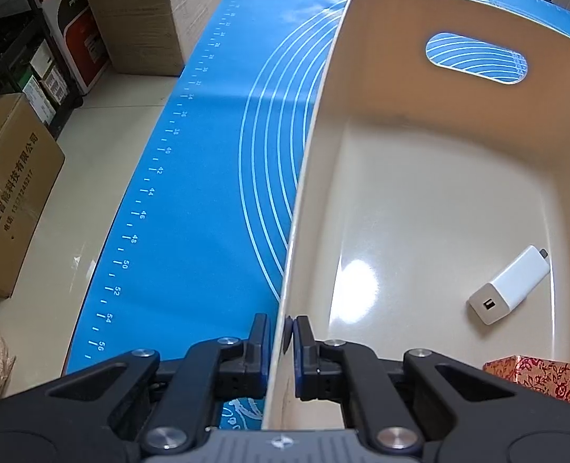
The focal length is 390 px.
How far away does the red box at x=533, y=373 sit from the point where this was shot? 17.7 centimeters.
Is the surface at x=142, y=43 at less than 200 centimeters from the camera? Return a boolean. True
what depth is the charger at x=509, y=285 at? 20.2 centimeters.
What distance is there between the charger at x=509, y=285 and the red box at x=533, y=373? 5.4 centimeters.
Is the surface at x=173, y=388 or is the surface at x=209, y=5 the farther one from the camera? The surface at x=209, y=5.
